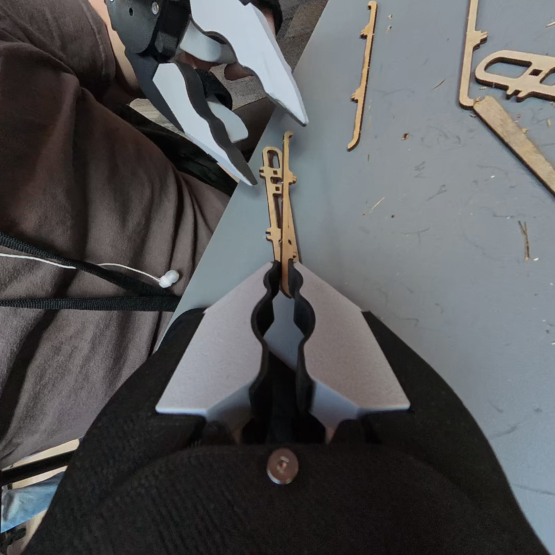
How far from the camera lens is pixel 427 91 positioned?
0.16m

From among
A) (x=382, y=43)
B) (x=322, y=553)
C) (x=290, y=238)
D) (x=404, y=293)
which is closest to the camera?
(x=322, y=553)

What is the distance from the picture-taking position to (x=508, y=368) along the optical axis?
102 millimetres

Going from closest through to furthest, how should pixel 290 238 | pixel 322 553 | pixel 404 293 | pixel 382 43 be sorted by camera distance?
1. pixel 322 553
2. pixel 404 293
3. pixel 290 238
4. pixel 382 43

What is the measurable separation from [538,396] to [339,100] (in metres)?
0.21

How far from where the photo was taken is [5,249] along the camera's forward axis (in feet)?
0.59

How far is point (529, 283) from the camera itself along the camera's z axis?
10.5 centimetres

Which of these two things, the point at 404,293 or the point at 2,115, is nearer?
the point at 404,293

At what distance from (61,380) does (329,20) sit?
0.37 m

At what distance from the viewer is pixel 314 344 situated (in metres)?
0.08

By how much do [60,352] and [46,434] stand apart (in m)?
0.07

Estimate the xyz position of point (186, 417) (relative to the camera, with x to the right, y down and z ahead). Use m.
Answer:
(-0.021, 0.034, 0.063)

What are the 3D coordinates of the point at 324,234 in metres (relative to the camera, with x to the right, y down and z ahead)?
(0.033, -0.028, 0.175)

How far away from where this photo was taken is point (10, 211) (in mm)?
185

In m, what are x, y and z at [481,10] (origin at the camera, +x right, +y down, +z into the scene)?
(0.120, -0.155, 0.151)

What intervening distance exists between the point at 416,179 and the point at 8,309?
269mm

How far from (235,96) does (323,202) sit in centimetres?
177.4

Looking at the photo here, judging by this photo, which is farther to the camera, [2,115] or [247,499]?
[2,115]

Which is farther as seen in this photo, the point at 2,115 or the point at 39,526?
the point at 2,115

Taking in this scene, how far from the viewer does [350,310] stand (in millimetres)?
95

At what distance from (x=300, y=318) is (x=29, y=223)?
0.21 metres

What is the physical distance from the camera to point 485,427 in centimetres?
10.1

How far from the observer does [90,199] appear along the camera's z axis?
22.7 centimetres
